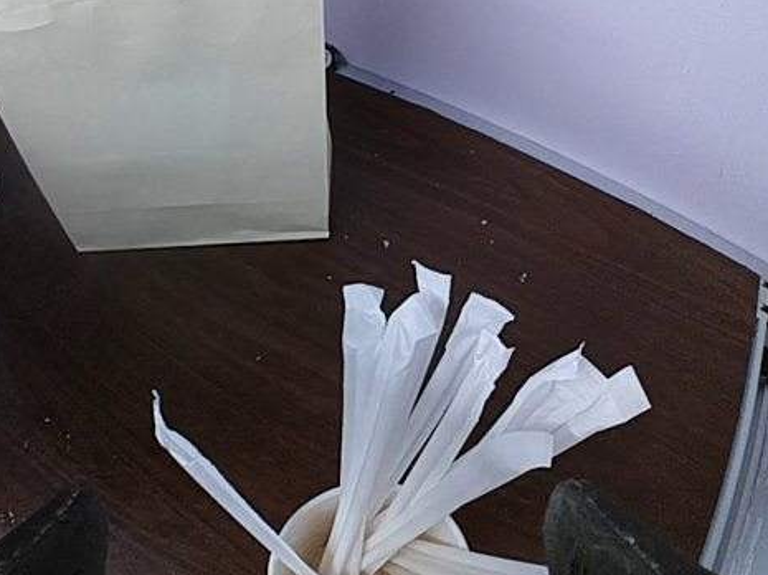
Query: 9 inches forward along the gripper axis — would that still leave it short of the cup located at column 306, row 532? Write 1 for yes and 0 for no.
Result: 0
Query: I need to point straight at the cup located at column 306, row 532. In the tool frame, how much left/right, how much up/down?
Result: 0.3 inches to the left and 5.1 inches down
